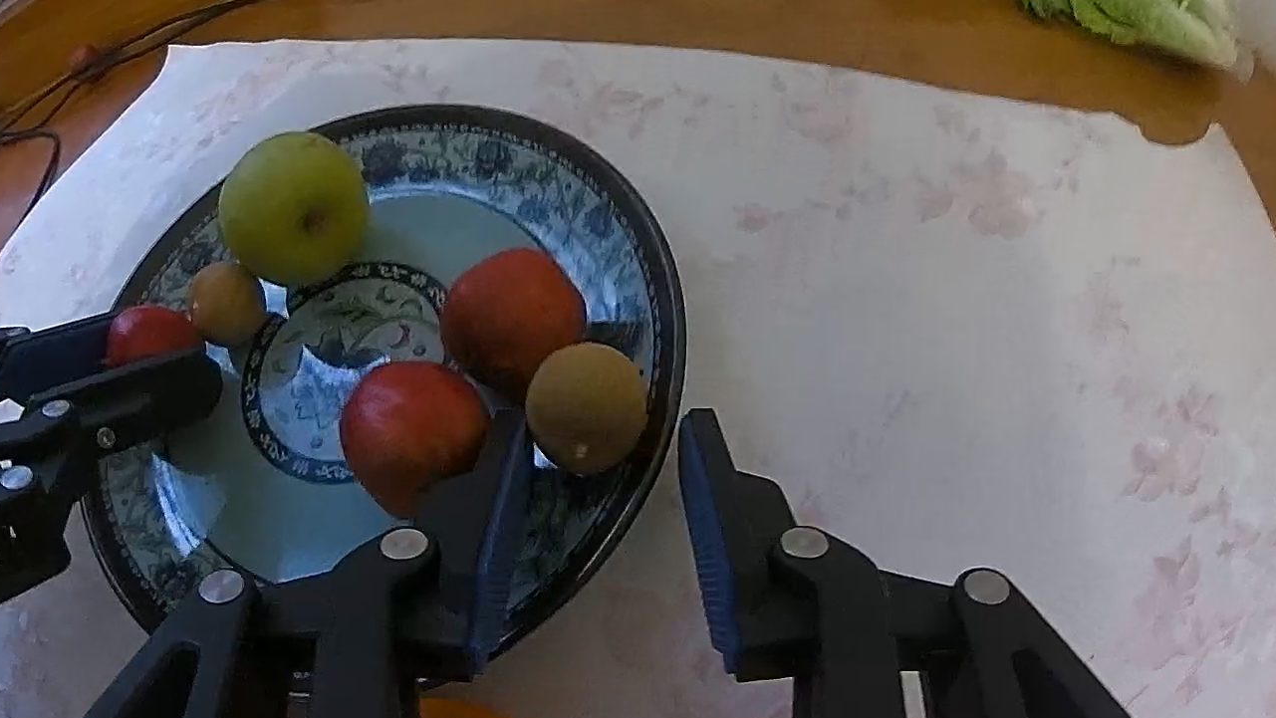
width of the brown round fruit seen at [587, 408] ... 2 centimeters
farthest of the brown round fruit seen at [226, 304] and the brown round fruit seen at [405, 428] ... the brown round fruit seen at [226, 304]
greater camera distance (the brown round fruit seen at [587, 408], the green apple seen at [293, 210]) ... the green apple
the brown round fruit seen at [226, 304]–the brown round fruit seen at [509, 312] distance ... 8 centimeters
